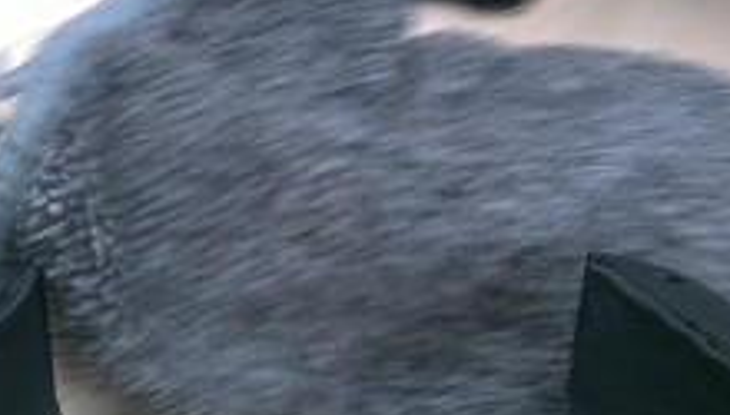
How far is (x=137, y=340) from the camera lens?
0.311ft

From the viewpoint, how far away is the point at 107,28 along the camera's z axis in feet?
0.33

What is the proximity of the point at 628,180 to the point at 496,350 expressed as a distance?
0.04 m

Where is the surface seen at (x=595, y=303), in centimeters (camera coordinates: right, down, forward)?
(2.7, 1.2, 9.3)

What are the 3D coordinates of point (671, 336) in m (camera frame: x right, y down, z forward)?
(0.031, 0.013, 0.079)

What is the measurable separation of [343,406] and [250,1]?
0.213 ft

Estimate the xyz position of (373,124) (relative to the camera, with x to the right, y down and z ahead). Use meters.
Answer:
(0.001, -0.014, 0.124)

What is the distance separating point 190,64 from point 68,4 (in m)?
0.08

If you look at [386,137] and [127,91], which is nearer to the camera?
[127,91]

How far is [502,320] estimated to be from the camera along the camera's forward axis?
0.11 m

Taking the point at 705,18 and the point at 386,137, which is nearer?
the point at 386,137

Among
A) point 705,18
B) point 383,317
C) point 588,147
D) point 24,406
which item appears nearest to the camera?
point 24,406

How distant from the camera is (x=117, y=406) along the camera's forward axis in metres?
0.12

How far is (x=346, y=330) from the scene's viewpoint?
0.11 metres

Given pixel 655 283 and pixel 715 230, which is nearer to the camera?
pixel 655 283

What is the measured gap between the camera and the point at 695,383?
7.5cm

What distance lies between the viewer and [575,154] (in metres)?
0.13

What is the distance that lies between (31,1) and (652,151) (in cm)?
13.7

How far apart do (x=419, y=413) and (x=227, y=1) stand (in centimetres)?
7.1

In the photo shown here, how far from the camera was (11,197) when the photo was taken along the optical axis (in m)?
0.09

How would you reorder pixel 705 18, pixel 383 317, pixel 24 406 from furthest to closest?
pixel 705 18
pixel 383 317
pixel 24 406

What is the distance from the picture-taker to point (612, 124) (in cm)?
14.3

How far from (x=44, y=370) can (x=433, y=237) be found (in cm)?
5.9
